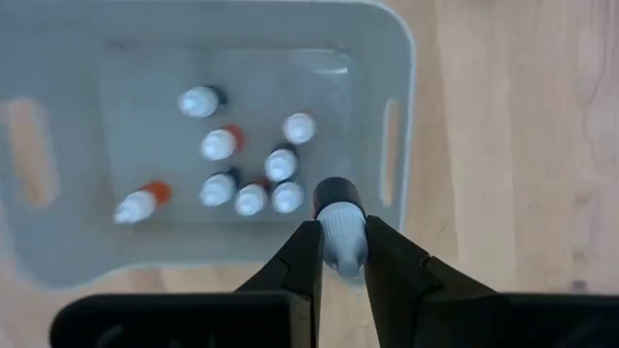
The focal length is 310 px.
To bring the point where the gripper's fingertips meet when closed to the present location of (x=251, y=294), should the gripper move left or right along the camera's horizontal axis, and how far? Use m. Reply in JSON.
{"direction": "left", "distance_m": 0.017}

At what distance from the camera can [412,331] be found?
6.4cm

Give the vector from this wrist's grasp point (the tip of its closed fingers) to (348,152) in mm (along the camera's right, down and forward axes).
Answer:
(17, -35, 119)

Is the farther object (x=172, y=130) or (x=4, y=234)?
(x=172, y=130)

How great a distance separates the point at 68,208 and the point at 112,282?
3.32 inches

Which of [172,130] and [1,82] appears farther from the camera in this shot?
[172,130]

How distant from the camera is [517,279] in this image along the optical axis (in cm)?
25.8

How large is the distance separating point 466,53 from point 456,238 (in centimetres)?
13.9

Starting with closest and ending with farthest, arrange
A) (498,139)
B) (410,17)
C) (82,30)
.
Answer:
(82,30) → (410,17) → (498,139)

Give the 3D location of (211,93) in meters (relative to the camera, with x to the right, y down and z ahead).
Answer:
(-0.059, -0.048, 0.184)

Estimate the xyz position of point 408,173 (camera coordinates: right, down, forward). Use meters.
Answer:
(0.073, -0.001, 0.234)

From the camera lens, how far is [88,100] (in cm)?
20.4

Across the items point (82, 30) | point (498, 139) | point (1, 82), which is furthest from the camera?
point (498, 139)

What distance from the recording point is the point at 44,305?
0.25 m

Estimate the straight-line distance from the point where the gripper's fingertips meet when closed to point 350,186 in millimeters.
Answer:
19

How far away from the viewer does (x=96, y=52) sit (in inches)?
7.85

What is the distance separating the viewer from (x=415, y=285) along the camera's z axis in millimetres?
62

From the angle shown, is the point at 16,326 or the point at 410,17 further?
the point at 16,326

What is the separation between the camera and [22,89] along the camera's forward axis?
0.16 m

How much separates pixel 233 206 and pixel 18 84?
0.14 m

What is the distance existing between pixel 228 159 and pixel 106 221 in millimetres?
92

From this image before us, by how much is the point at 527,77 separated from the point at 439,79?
64mm

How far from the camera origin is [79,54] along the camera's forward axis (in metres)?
0.19

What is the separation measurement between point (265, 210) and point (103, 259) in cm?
10.5

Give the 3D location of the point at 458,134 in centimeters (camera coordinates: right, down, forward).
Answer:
(10.9, -3.0, 22.9)

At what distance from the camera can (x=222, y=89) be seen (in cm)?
21.5

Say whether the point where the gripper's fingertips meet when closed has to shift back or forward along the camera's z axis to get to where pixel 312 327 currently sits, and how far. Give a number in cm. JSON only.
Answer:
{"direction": "back", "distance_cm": 5.3}
